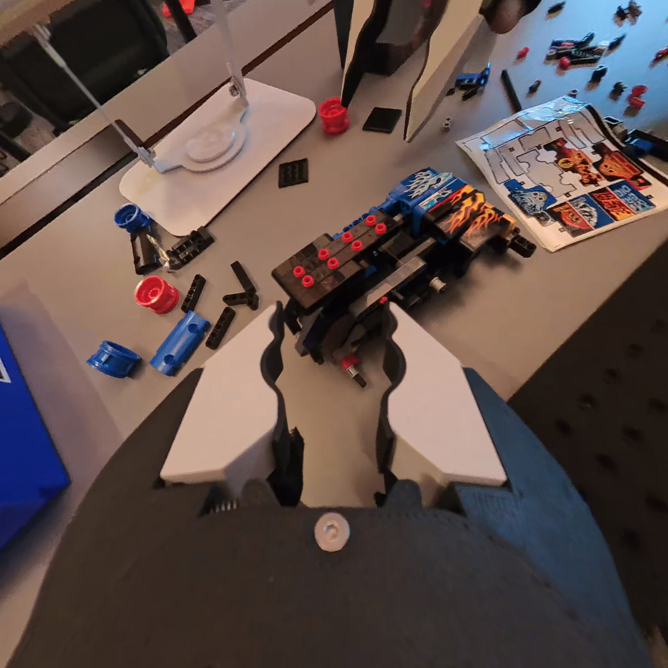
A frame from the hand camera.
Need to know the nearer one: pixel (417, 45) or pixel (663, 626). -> Pixel (663, 626).
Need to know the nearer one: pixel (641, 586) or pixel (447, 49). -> Pixel (641, 586).
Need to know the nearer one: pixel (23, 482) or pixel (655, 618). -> Pixel (655, 618).
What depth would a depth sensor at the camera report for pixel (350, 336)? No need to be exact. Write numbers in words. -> Nineteen centimetres.
